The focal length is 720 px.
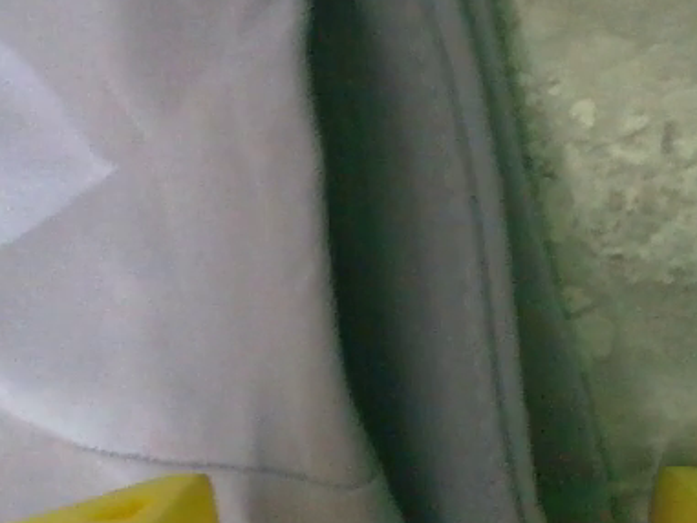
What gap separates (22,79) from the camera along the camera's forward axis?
0.473ft

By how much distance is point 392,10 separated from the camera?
93mm

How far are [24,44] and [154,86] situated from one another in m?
0.039

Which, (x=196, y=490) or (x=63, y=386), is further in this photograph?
(x=63, y=386)

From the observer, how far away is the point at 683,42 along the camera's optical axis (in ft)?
0.250

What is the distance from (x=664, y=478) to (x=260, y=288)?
0.066 m

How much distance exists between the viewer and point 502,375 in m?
0.096

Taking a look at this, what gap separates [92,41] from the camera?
125 mm

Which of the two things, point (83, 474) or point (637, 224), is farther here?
point (83, 474)

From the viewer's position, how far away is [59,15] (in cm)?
13.1

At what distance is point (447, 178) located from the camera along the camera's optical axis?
0.311 ft

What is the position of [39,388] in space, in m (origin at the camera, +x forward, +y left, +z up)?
(0.164, 0.067, -0.027)

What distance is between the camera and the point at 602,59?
0.082 m

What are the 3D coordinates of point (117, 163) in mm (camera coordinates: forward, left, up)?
(135, 42, 18)

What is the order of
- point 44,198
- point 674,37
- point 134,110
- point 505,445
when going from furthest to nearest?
point 44,198
point 134,110
point 505,445
point 674,37

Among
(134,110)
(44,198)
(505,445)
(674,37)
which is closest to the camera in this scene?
(674,37)

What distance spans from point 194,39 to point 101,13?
0.020 meters

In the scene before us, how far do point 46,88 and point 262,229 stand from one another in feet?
0.193

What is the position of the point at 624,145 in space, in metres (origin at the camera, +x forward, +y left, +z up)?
(0.083, -0.033, 0.014)

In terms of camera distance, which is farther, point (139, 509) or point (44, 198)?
point (44, 198)

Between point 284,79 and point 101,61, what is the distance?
40mm

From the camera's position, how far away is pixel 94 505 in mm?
86
